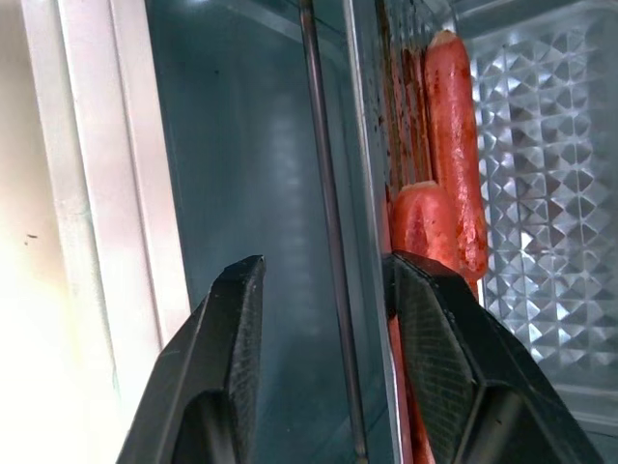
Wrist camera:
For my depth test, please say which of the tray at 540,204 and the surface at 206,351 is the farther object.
The tray at 540,204.
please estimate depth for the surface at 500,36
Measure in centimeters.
21.8 cm.
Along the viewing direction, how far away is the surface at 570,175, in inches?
8.1 in.
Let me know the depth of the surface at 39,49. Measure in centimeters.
8.5 cm.
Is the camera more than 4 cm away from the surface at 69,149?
Yep.
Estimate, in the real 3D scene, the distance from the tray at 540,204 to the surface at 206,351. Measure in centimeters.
21.7 cm.
